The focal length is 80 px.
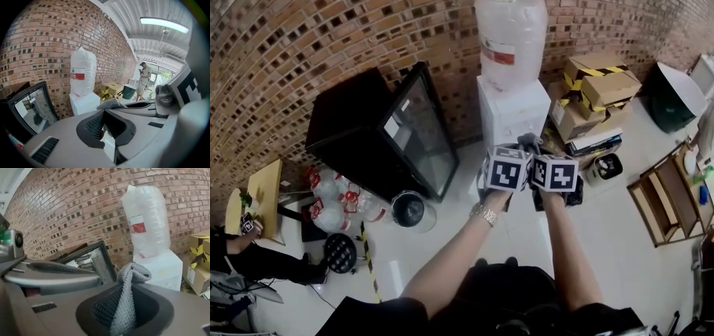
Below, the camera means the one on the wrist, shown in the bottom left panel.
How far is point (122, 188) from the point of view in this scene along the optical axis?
598mm

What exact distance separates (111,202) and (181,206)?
724 millimetres

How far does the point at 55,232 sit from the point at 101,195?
2.485 feet

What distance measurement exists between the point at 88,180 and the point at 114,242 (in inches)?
28.03

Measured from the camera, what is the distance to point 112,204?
0.685 m

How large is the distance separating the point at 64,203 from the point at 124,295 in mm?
1090

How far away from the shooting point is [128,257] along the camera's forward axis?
86.2 centimetres

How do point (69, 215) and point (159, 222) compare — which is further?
point (69, 215)

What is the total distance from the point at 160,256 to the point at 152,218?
0.898ft

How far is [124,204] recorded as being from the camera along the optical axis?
405 mm

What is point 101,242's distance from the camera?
68.7 centimetres

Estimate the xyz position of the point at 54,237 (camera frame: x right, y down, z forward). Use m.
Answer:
(-0.713, -0.182, 1.072)

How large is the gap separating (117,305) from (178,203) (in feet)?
3.131

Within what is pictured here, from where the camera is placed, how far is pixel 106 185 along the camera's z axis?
63.0 cm

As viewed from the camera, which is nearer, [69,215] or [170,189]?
[170,189]

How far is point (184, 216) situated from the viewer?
50.1cm

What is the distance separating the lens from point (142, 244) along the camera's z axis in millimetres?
446

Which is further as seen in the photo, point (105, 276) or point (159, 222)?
point (105, 276)

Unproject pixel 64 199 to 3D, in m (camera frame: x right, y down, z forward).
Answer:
(-0.508, -0.579, 0.816)

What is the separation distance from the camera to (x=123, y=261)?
0.902 meters

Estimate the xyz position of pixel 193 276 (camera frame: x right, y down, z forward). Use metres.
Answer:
(0.717, 0.245, 0.407)
